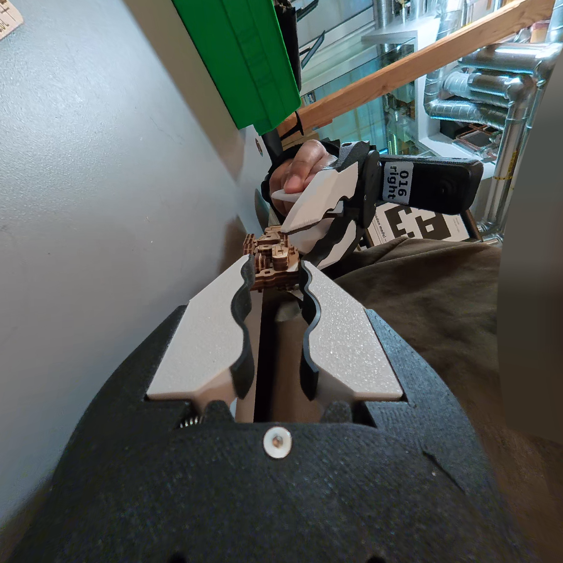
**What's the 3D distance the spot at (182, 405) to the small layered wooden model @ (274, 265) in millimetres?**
94

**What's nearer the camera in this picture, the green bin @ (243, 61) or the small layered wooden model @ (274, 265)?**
small layered wooden model

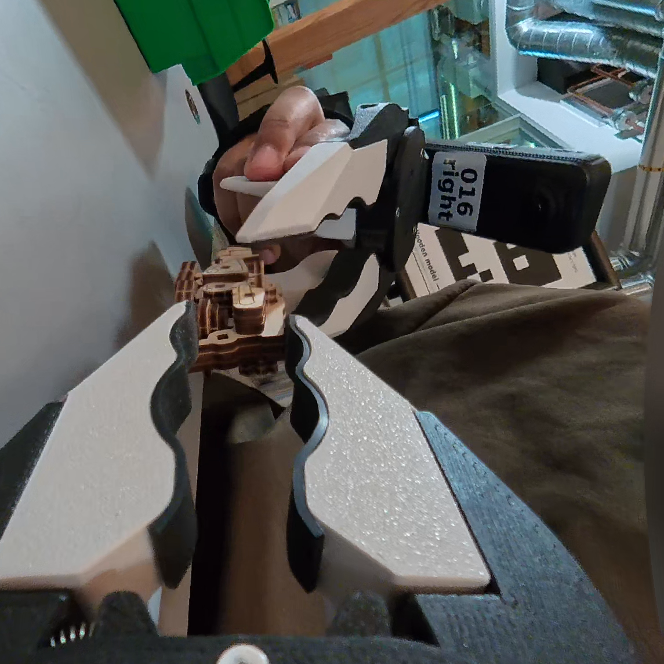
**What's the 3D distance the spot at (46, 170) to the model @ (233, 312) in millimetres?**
109

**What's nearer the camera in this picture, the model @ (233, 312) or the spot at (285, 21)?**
model @ (233, 312)

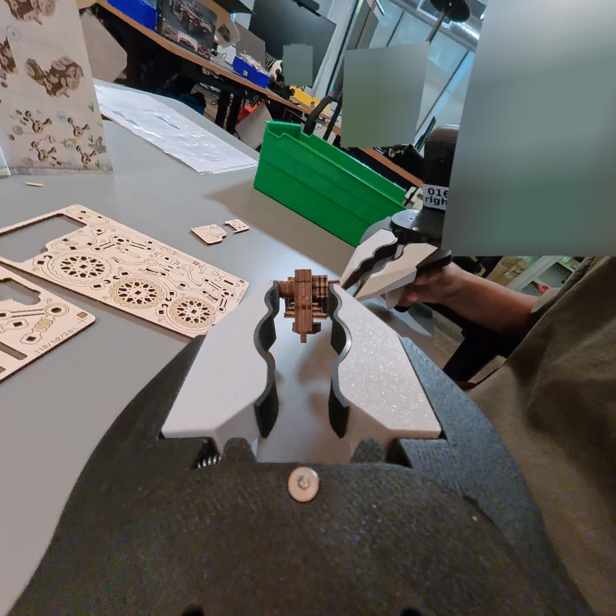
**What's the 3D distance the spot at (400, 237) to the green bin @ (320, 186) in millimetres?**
209

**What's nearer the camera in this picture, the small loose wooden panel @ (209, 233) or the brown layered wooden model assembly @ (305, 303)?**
brown layered wooden model assembly

